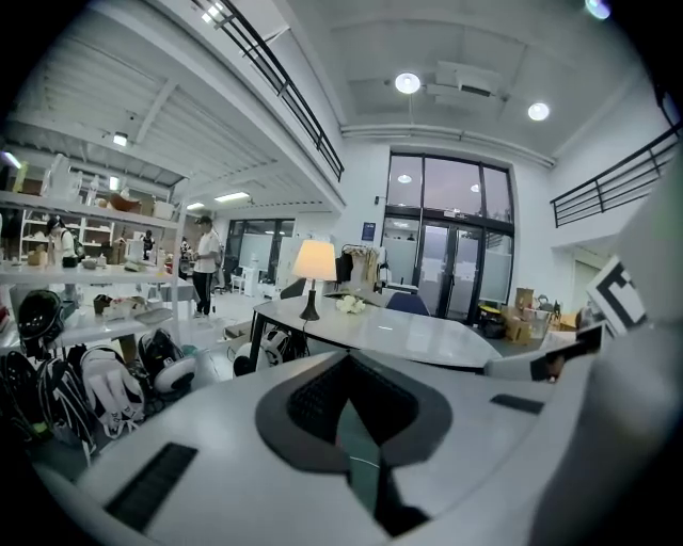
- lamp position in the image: [316, 262]
